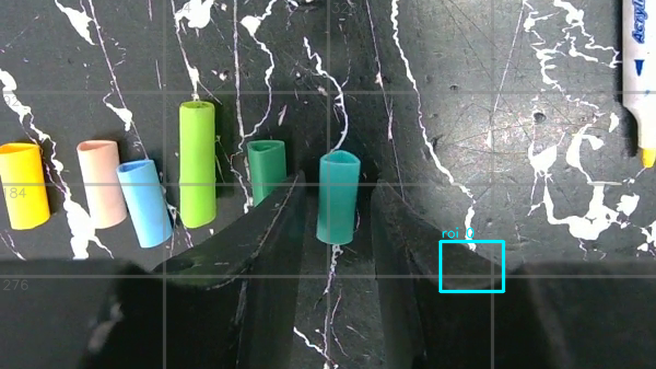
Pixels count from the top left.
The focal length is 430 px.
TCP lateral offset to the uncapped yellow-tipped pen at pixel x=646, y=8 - Right by 8.8 cm
